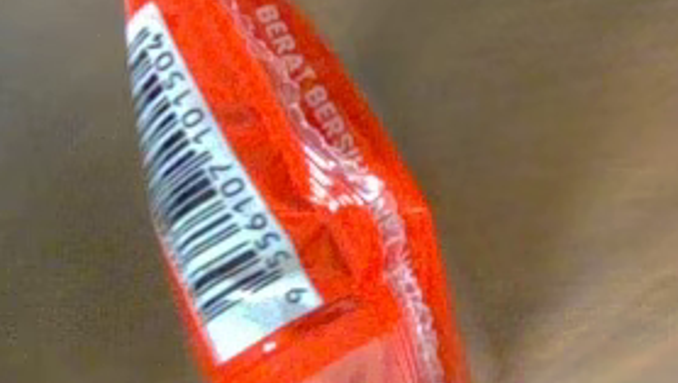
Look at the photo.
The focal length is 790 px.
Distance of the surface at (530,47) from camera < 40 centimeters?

Yes

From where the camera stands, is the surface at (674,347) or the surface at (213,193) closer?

The surface at (213,193)

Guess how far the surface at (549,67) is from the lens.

Approximately 18.7 centimeters

